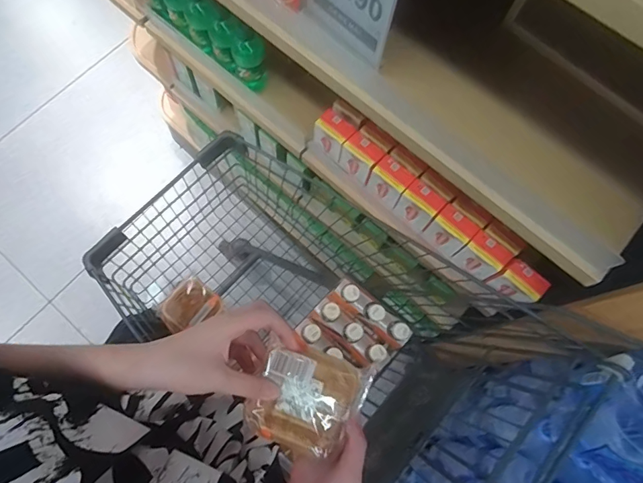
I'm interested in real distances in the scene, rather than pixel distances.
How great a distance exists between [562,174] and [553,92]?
0.399 ft

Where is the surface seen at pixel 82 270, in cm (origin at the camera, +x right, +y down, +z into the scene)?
(-80.7, 9.9, 142.3)

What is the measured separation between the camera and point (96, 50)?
176.3cm

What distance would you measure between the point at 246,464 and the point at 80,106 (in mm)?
1646

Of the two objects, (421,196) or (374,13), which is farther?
(421,196)

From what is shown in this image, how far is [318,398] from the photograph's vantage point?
1.258 feet

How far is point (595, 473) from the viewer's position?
2.219 feet

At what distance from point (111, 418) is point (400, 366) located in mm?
704

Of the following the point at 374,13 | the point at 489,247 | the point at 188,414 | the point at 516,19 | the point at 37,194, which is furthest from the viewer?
the point at 37,194

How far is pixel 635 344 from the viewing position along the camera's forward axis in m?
0.562

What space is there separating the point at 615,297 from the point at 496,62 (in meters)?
0.373

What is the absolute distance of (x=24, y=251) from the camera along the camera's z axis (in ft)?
4.788

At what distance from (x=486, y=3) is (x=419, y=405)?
2.026ft

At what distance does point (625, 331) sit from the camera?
0.560m

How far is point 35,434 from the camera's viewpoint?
0.233m

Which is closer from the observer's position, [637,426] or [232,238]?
[637,426]

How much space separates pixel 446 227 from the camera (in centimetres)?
72.9

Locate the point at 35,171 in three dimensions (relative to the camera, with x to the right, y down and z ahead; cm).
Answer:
(-106.8, -26.0, 156.8)

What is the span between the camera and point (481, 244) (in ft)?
2.364

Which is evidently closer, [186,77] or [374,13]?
[374,13]

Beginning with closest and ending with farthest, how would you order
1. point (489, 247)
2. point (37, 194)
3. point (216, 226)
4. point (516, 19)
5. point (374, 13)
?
1. point (374, 13)
2. point (516, 19)
3. point (489, 247)
4. point (216, 226)
5. point (37, 194)

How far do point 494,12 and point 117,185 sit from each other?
1351 mm

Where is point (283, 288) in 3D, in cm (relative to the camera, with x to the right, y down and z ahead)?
(-9.0, 11.0, 100.7)
